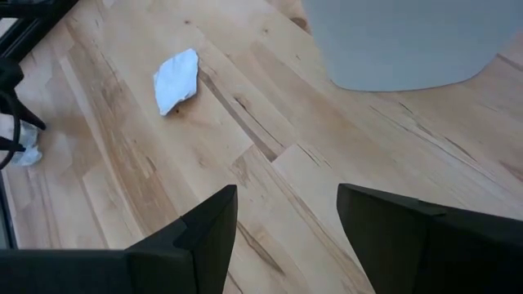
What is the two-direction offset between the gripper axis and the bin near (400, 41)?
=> 3.4 inches to the right, 2.4 inches up
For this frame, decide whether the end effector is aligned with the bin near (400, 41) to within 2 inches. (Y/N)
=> N
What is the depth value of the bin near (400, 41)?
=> 7.3 inches
